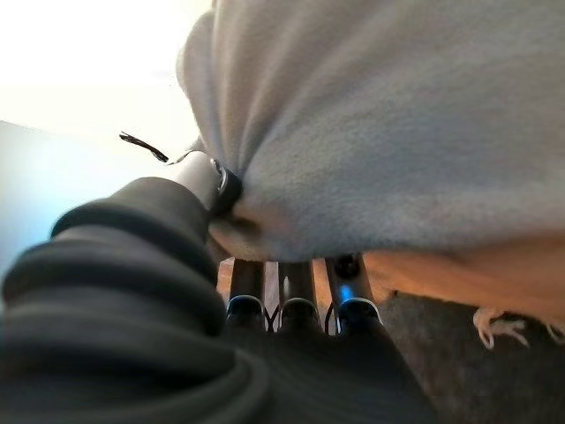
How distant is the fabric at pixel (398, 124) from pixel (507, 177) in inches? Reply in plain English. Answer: About 1.1 in apart.
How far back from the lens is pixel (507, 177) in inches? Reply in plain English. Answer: 2.6 in.
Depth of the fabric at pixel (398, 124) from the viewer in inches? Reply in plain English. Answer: About 2.9 in from the camera.
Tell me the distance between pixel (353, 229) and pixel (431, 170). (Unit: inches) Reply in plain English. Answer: Best guess: 1.0 in.
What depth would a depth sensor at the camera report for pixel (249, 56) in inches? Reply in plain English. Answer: 3.8 in, roughly.
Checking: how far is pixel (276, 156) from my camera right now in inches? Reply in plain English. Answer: I'd say 3.5 in.
